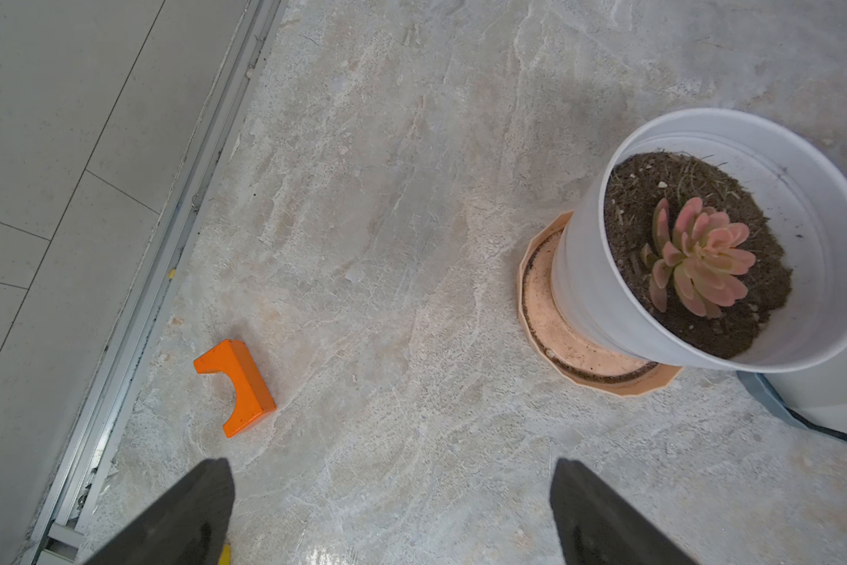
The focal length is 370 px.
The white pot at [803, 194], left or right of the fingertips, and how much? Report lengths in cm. Right 22.5 cm.
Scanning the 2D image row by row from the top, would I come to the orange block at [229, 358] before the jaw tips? Yes.
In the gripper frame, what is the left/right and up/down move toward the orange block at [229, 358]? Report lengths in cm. Left 11.8 cm, down 9.0 cm.
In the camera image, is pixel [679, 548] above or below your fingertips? Below.
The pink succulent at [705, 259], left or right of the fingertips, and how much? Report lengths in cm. Right 17.0 cm.
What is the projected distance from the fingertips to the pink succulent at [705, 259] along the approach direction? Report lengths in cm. Approx. 11.6 cm.
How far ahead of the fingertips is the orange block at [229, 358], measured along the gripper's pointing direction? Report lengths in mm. Approx. 147 mm.
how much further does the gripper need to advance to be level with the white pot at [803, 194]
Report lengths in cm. Approx. 13.3 cm.
